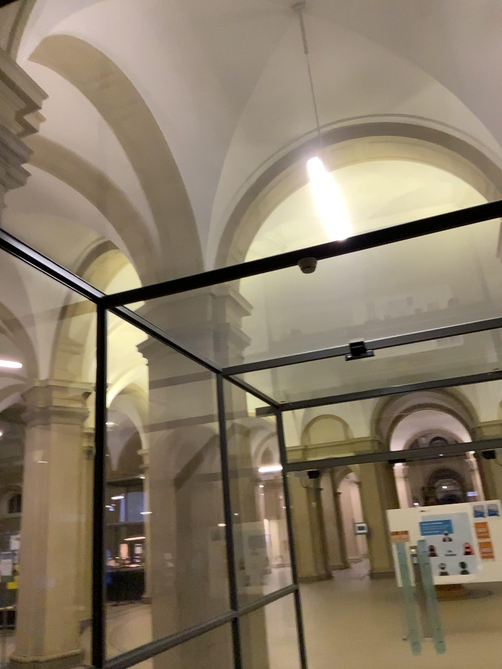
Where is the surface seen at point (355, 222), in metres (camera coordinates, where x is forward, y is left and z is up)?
(3.04, -0.58, 0.58)

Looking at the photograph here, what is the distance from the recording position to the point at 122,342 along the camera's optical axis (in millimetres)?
3609

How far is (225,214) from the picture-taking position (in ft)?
9.30

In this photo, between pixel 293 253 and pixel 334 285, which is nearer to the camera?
pixel 293 253

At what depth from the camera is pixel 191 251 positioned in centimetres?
316

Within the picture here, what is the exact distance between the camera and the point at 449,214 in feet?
9.73

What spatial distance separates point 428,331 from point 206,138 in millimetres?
3125

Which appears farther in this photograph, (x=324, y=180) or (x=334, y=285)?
(x=334, y=285)

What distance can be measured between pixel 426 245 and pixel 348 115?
128 cm

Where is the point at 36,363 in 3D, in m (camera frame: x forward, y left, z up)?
(4.48, 1.71, -0.29)

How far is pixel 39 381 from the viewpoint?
14.8ft

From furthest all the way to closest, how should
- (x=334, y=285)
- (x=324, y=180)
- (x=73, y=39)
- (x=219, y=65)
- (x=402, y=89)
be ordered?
(x=334, y=285)
(x=324, y=180)
(x=402, y=89)
(x=219, y=65)
(x=73, y=39)

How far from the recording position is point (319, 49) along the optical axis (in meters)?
1.91

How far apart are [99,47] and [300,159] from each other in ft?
3.20

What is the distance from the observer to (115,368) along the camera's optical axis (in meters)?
3.52

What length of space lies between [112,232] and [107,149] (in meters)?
0.64

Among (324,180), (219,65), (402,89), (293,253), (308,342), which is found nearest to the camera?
(219,65)

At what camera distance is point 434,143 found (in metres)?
2.47

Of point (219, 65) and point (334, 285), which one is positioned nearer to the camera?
point (219, 65)

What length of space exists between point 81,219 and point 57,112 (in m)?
0.79

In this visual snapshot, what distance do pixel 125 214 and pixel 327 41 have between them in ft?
4.26

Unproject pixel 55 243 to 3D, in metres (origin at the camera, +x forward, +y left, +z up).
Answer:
(3.04, 1.06, 0.46)

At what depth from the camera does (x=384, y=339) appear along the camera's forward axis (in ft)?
16.1
